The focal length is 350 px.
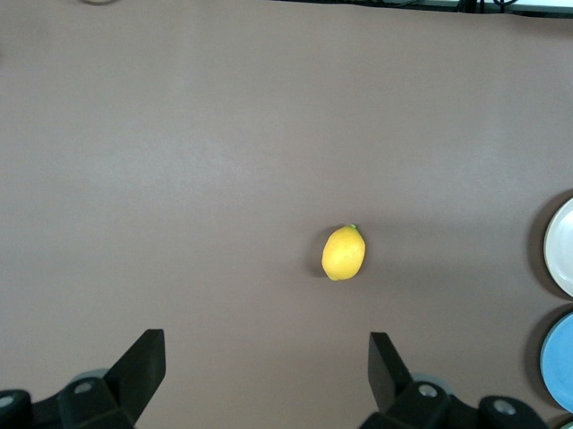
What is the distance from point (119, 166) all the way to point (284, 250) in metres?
0.309

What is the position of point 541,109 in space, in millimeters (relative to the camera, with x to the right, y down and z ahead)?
(422, -183, 576)

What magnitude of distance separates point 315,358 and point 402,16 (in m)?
0.594

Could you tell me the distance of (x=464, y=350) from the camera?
1.980 feet

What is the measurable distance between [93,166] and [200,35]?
0.280m

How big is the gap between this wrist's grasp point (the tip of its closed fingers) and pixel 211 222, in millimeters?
439

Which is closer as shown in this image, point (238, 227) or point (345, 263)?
point (345, 263)

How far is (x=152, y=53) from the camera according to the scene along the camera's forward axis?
563 mm

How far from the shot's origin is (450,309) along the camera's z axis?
59.8cm

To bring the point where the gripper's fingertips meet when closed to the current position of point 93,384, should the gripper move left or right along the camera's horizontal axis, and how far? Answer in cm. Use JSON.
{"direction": "left", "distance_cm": 5.0}

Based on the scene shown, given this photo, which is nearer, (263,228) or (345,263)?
(345,263)

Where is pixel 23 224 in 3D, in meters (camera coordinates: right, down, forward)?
(-0.448, 0.011, 0.580)

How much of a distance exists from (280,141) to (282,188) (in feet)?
0.252

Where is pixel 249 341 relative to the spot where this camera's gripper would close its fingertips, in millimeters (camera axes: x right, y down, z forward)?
(-59, 152, 435)

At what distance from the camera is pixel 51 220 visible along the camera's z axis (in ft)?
1.903

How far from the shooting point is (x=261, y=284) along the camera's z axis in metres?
0.592

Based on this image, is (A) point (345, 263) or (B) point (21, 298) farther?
(B) point (21, 298)

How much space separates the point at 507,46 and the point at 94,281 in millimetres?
797

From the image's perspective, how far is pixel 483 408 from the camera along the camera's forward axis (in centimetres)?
9.7

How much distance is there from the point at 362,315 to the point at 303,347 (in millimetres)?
116

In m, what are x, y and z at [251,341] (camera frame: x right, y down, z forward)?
(-0.066, 0.214, 0.599)

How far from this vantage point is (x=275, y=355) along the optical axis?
60.1cm

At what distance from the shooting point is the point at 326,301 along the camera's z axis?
595mm

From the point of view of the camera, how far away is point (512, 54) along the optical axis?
1.868ft

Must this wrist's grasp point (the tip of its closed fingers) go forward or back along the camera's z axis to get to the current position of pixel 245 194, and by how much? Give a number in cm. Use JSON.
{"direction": "forward", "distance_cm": 41.6}
